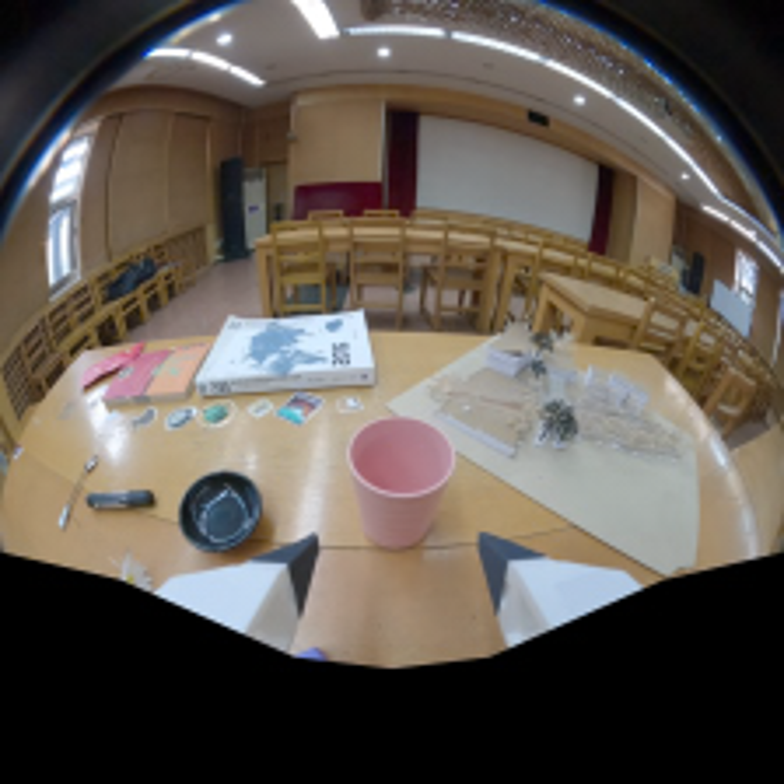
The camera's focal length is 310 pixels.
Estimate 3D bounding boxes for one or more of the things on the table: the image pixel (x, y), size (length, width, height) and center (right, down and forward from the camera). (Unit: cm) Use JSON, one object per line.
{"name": "black bowl", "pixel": [218, 512], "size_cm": [9.1, 7.8, 2.6], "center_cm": [-17.4, 12.3, 25.5]}
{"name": "pink cup", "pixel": [400, 467], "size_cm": [7.8, 7.8, 10.5], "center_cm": [0.4, 8.6, 25.1]}

